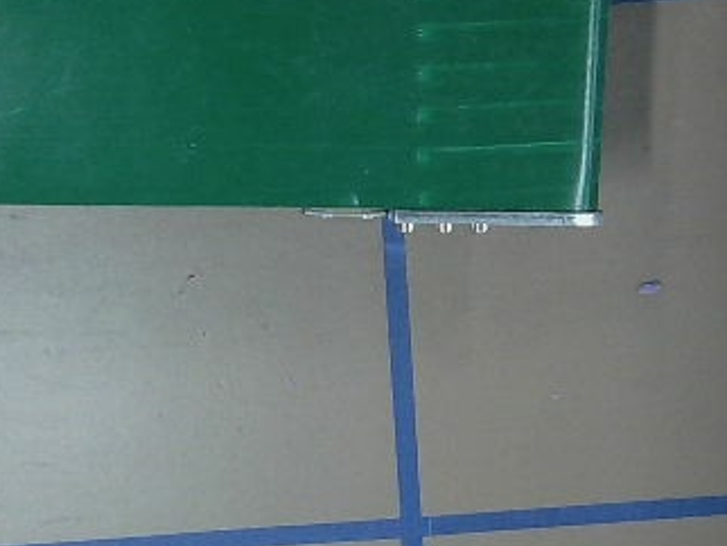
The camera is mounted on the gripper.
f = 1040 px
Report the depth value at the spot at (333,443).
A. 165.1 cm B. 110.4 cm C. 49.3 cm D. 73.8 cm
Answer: C
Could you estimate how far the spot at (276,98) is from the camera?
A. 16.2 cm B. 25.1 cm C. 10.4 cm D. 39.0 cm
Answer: D
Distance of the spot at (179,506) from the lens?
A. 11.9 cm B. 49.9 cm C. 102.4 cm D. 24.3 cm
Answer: B
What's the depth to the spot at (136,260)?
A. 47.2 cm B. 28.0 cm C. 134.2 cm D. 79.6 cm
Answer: A
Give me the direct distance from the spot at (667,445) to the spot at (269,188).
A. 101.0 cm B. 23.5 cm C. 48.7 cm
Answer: B
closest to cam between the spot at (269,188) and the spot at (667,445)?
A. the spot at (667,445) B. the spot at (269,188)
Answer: B
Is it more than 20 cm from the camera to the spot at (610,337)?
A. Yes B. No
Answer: A
